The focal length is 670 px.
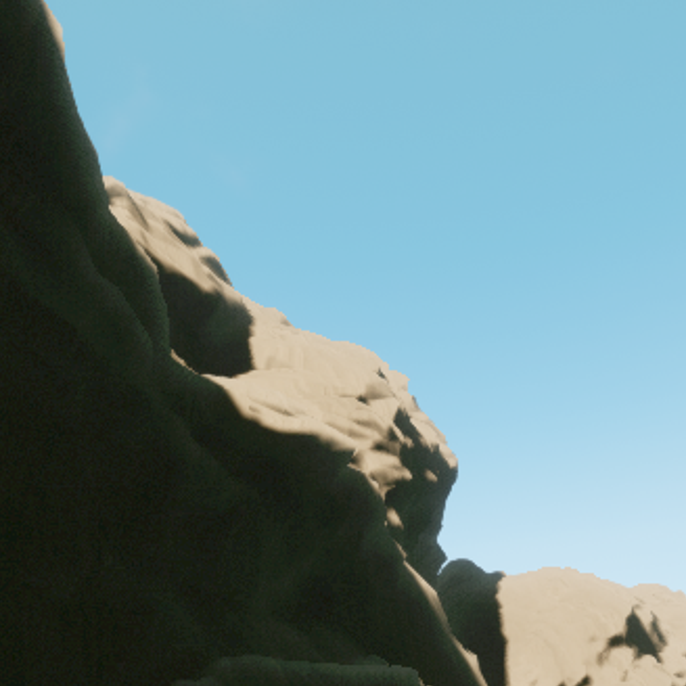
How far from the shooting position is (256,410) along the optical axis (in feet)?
101

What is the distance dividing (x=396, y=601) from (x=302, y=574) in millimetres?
7478

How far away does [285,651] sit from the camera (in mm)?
24093

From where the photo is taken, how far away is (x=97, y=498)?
67.7 ft

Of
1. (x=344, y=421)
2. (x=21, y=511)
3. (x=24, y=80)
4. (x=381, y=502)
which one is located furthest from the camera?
(x=344, y=421)

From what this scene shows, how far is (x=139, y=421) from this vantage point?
22647 mm

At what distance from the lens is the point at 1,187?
17.9m

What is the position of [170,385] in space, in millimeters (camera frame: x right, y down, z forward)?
(-6950, 1930, 27593)

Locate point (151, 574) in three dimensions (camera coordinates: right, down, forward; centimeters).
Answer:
(-610, 752, 2117)

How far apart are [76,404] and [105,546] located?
4482mm

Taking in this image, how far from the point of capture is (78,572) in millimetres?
18382

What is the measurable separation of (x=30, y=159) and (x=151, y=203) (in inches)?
1625

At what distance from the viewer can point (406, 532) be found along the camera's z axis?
50.2 metres

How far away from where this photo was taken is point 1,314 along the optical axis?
18.4 meters

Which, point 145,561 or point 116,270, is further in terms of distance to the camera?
point 116,270

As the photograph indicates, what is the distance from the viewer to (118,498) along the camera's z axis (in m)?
21.5

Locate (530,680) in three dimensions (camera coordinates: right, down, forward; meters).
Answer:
(12.99, 23.61, 43.60)

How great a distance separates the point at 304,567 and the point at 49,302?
19148 millimetres

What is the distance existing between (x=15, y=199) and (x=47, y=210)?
0.89 meters

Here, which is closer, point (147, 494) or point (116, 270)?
point (147, 494)

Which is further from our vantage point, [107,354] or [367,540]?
[367,540]

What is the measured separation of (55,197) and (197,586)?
1400 centimetres

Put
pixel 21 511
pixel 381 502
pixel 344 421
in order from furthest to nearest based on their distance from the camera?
1. pixel 344 421
2. pixel 381 502
3. pixel 21 511
